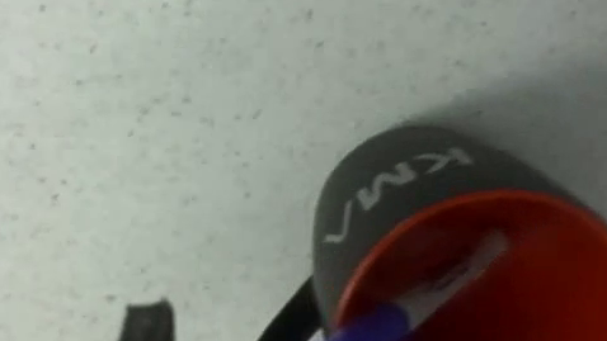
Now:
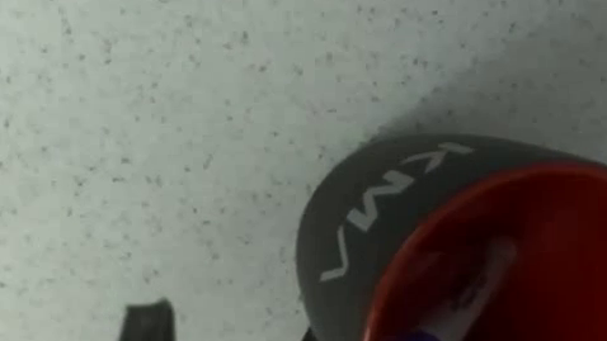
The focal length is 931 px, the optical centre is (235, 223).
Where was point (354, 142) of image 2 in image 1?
[387, 122]
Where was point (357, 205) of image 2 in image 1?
[367, 186]
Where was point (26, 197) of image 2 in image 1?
[96, 114]
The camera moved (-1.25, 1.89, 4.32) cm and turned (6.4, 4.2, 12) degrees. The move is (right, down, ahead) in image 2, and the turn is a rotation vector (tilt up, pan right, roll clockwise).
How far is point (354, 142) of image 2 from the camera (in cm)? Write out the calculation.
Same point in image 1: (387, 122)
Lens distortion: small
Without the rotation = (387, 122) rotated by (-6.4, -4.2, -12) degrees = (304, 204)
Shift in y = 204 - 142 = 62 px
Pixels from centre = 204 - 223 = -19 px
Depth = (focal length · move down - pixels from centre · move ahead) / shift = (931 · 1.89 - (-19) · 4.32) / 62 = (1759.59 - (-82.08)) / 62 = 1841.67 / 62 = 29.7 cm
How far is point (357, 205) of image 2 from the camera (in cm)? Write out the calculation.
Same point in image 1: (367, 186)
Lens distortion: small
Without the rotation = (367, 186) rotated by (-6.4, -4.2, -12) degrees = (299, 270)
Shift in y = 270 - 205 = 65 px
Pixels from centre = 270 - 223 = 47 px
Depth = (focal length · move down - pixels from centre · move ahead) / shift = (931 · 1.89 - 47 · 4.32) / 65 = (1759.59 - 203.04) / 65 = 1556.55 / 65 = 23.9 cm
